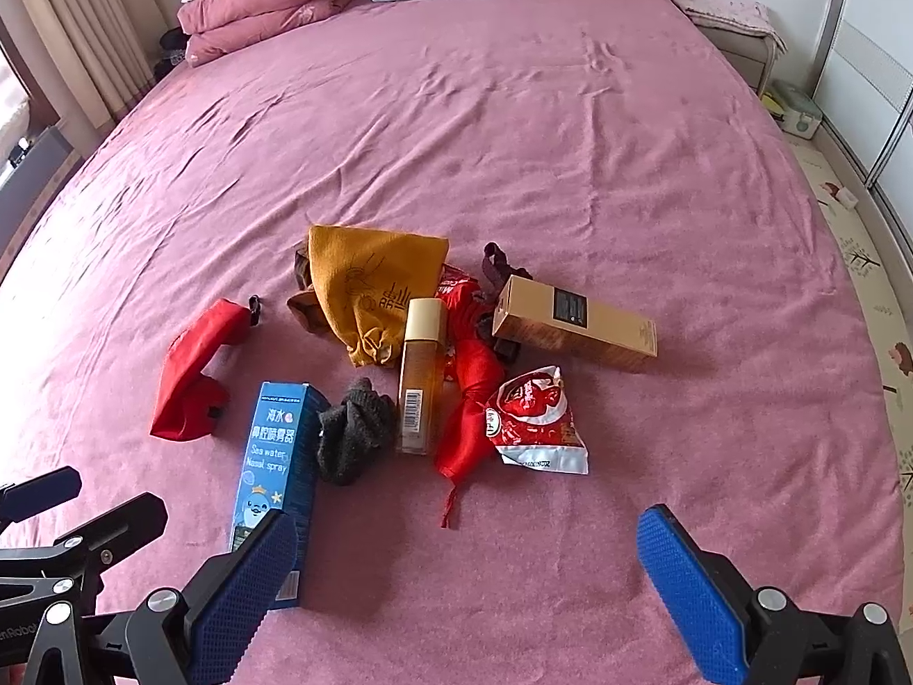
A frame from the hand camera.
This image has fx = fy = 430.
the knitted sock @ column 359, row 427 real-world length - 0.07 m
the knitted sock @ column 359, row 427 breadth - 0.05 m
the bed cover depth - 0.25 m
the snack packet physical width - 0.06 m
the bottle camera range - 0.32 m
distance from camera to the knitted sock @ column 359, row 427 - 0.29 m
